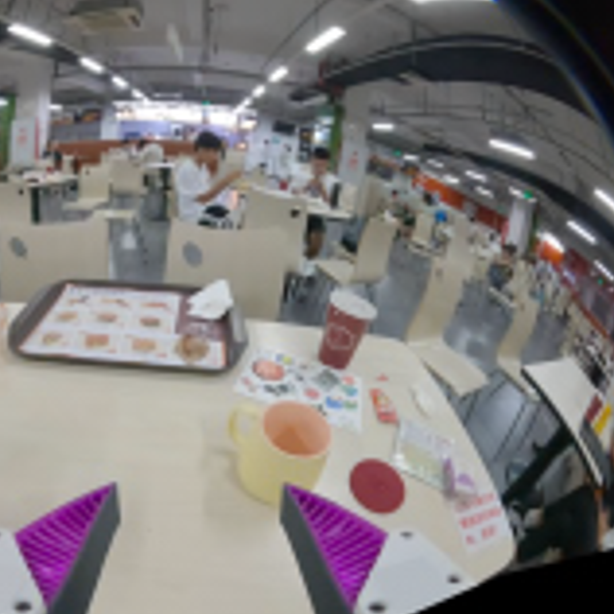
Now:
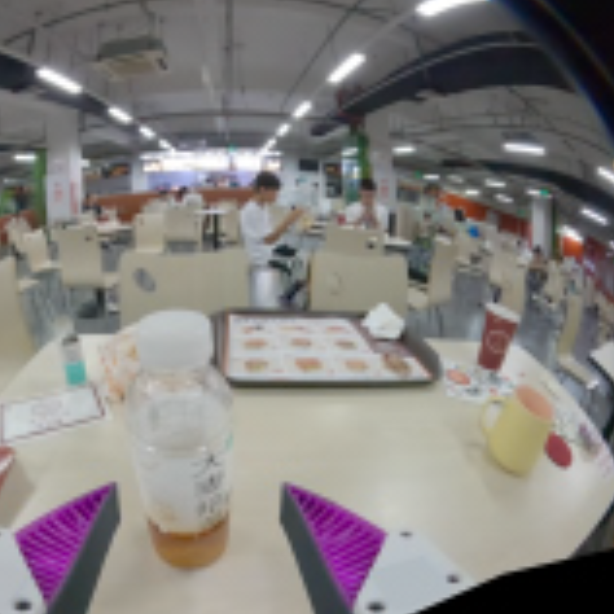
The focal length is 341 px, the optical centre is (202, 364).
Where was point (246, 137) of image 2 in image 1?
[223, 95]
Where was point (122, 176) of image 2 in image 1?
[93, 122]
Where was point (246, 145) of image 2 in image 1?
[222, 102]
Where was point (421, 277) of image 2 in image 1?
[354, 252]
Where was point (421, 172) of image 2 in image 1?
[401, 152]
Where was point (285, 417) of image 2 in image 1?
[43, 390]
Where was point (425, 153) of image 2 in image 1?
[406, 134]
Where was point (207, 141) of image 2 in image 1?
[183, 94]
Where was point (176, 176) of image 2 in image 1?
[148, 125]
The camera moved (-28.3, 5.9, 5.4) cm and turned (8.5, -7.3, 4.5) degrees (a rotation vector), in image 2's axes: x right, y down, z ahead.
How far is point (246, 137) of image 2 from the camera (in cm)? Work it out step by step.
Same point in image 1: (223, 95)
Lens distortion: too large to triangulate
Estimated depth: about 660.9 cm
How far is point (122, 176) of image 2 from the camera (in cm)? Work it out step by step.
Same point in image 1: (93, 122)
Lens distortion: too large to triangulate
Estimated depth: about 690.1 cm
